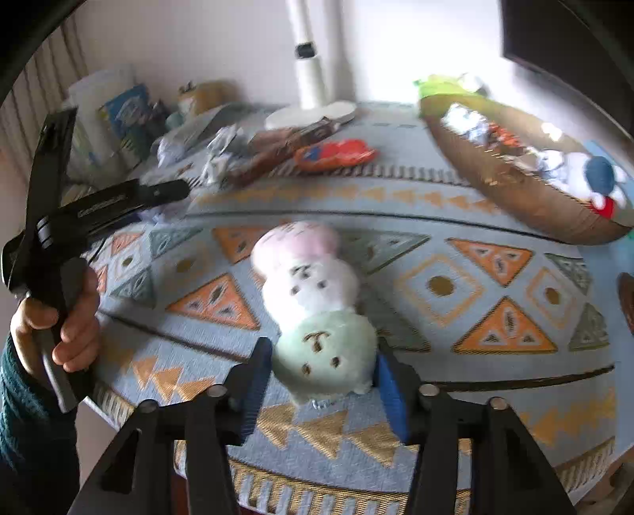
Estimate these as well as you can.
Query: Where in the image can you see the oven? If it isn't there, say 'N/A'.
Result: N/A
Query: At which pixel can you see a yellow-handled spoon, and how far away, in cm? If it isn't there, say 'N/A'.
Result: N/A
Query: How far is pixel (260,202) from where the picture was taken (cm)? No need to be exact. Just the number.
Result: 22
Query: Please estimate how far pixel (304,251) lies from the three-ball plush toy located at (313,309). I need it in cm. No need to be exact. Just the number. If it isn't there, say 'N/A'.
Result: 4
